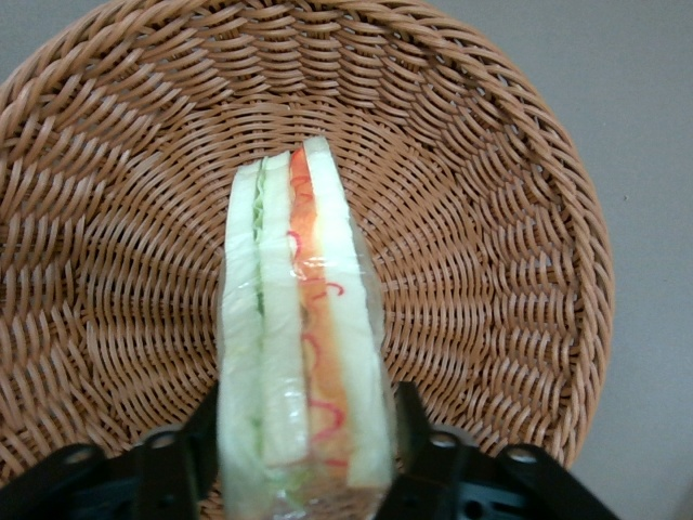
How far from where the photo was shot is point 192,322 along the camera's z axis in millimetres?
220

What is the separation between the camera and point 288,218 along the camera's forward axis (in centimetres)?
15.5

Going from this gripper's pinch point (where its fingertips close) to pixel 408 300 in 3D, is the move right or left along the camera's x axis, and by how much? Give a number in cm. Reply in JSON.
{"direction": "right", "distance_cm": 4.4}

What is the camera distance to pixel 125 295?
0.21 meters

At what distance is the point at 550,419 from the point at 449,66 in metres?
0.17

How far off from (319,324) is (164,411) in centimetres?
13.8

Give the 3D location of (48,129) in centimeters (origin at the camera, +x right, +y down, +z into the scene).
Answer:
(-12.6, -5.7, 17.5)

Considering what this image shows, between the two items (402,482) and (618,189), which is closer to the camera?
(402,482)

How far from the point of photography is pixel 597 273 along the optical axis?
186mm

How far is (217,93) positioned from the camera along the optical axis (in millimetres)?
205

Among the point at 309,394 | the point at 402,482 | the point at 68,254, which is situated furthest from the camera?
the point at 68,254

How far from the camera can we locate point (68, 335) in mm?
212

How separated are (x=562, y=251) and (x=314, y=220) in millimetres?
118

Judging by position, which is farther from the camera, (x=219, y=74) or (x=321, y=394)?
(x=219, y=74)

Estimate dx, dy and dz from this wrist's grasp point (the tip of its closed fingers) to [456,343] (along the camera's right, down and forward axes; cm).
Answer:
(7.0, -1.0, 6.4)

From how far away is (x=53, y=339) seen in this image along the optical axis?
0.675ft

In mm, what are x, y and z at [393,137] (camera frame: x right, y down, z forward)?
(23, -67, 218)

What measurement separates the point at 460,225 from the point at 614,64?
0.438ft

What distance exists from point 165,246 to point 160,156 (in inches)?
1.77

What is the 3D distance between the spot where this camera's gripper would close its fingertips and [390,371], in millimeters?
72

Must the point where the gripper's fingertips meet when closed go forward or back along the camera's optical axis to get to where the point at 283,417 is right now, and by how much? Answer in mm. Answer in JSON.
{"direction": "back", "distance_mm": 50}

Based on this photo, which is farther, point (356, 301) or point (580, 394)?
point (580, 394)

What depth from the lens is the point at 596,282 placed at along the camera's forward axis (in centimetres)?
18.7

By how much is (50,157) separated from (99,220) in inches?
1.50

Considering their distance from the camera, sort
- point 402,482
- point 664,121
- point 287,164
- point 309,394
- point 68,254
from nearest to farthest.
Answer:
point 402,482 < point 309,394 < point 287,164 < point 68,254 < point 664,121

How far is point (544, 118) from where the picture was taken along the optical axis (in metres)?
0.18

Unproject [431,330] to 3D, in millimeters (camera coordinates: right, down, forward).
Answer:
(44, 35, 226)
